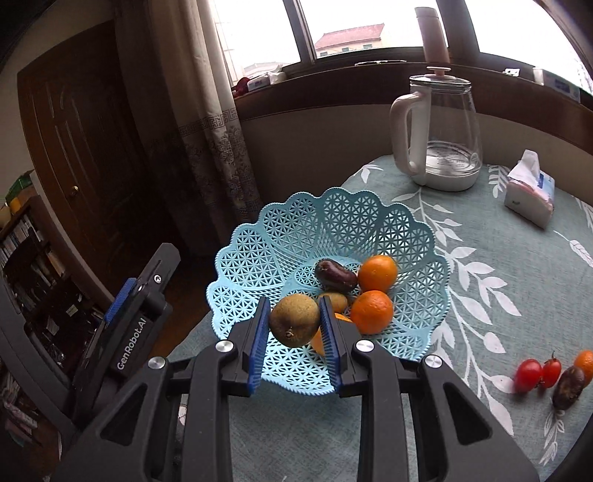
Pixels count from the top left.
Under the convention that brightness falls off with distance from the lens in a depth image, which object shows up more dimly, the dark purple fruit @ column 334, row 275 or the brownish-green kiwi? the dark purple fruit
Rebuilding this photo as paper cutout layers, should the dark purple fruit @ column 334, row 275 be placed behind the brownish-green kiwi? yes
